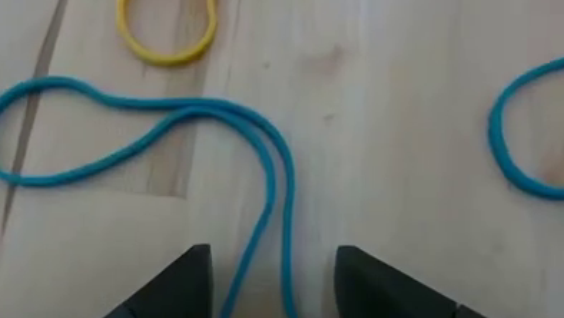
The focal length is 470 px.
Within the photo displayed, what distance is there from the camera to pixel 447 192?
0.400 feet

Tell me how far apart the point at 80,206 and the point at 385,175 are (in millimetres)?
78

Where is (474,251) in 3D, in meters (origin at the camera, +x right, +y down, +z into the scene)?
(0.047, 0.023, 0.117)

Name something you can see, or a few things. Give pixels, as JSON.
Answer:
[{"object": "blue rubber band", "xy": [266, 206]}]

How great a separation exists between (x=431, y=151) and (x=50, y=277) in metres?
0.101

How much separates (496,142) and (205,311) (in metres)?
0.087

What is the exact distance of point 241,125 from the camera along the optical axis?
0.122 metres

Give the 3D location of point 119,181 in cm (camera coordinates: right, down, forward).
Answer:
(-4.1, 0.6, 11.4)

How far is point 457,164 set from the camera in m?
0.125

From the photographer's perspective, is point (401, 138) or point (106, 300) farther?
point (401, 138)

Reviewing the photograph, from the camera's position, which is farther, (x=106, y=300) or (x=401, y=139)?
(x=401, y=139)

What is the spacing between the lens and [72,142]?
0.116 m

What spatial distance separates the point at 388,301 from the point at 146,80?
3.31 inches

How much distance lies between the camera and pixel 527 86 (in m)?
0.134

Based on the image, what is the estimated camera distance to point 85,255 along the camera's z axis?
107 millimetres

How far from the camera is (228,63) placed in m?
0.128

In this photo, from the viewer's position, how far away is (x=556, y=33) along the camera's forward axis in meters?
0.141
